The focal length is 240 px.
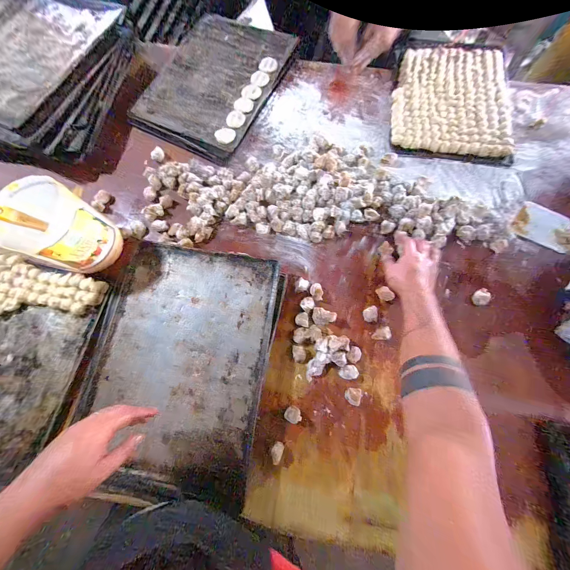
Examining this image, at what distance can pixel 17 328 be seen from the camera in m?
0.57

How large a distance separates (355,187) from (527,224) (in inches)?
16.78

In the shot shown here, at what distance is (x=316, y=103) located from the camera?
69.8cm

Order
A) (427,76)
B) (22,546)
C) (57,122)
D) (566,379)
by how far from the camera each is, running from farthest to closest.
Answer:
1. (427,76)
2. (57,122)
3. (566,379)
4. (22,546)

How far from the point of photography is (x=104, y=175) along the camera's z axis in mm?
670

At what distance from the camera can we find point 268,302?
51.6 centimetres

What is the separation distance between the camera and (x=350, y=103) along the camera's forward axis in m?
0.69

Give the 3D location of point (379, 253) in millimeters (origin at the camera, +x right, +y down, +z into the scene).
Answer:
(228, -77, 579)

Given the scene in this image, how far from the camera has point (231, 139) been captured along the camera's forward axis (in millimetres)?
644

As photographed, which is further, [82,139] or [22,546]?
[82,139]

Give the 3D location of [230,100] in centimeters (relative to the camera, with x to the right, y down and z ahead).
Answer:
(-15.6, -52.9, 68.6)

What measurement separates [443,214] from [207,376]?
65.9cm

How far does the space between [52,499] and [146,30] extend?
207.2 cm

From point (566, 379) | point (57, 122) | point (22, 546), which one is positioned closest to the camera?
point (22, 546)

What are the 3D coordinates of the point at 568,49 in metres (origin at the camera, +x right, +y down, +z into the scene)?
(1.076, -0.895, 0.911)

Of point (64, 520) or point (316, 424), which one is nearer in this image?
point (64, 520)

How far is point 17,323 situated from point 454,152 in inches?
46.36

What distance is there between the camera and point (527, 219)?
0.58 m

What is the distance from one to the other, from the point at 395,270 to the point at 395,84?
1.937ft

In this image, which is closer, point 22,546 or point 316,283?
point 22,546

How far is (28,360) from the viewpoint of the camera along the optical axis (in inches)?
22.23

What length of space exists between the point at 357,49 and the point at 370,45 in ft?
0.10

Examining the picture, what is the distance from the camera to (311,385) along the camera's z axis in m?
0.52
